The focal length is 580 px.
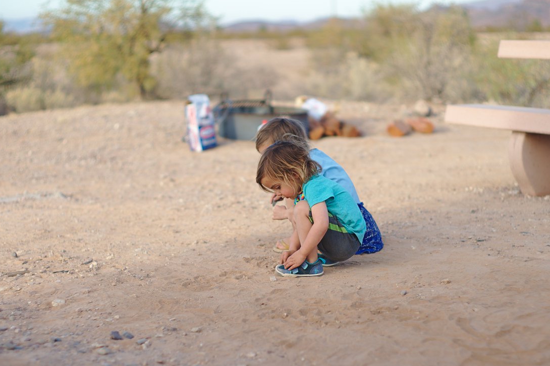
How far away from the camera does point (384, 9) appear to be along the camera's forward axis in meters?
16.5

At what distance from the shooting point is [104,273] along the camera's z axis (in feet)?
11.0

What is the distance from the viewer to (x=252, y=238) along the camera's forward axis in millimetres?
4063

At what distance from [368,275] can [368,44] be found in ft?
48.4

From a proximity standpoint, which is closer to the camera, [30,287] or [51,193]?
[30,287]

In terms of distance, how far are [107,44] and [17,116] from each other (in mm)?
2426

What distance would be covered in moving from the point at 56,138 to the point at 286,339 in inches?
255

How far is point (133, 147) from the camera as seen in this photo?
25.1 ft

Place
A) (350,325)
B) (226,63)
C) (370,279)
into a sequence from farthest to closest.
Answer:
(226,63) > (370,279) > (350,325)

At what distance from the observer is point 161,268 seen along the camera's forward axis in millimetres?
3425

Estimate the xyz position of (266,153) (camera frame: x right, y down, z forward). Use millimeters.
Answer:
(-44, -156, 3096)

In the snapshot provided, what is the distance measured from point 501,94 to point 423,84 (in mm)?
1728

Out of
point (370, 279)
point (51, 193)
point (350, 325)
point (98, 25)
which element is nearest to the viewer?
point (350, 325)

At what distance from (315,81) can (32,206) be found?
38.0ft

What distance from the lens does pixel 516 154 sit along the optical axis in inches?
188

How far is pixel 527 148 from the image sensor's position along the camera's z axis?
15.6 feet

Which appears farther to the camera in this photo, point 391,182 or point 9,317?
point 391,182

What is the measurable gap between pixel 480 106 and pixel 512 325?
297 cm

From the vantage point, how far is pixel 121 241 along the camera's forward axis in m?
4.01

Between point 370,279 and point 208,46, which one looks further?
point 208,46

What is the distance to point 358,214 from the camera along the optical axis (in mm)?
3203

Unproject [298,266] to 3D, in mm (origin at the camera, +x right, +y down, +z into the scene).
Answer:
(130, 452, 3164)

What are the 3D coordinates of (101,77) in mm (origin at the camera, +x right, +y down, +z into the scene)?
(-3306, -2006, 11140)
